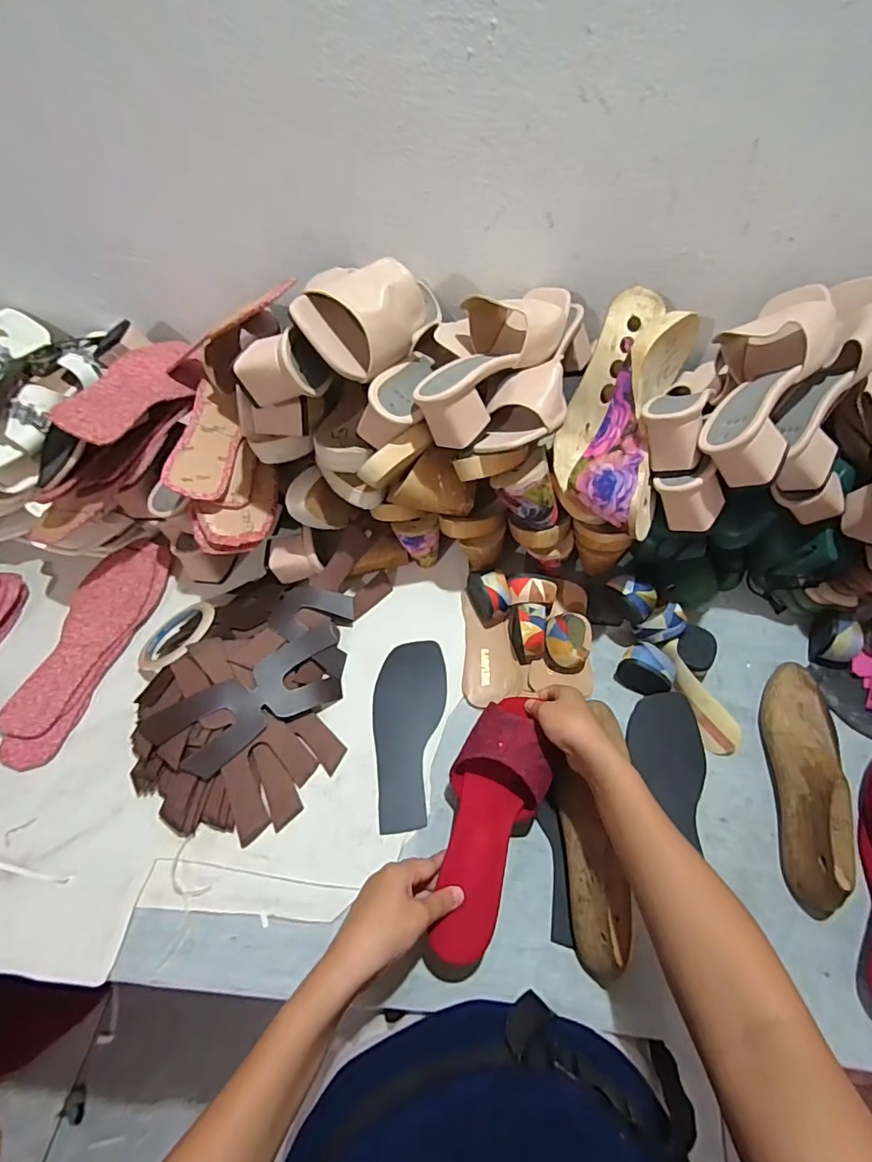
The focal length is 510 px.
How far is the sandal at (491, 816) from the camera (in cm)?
47.3
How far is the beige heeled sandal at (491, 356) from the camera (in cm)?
52.3
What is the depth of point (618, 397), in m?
0.493
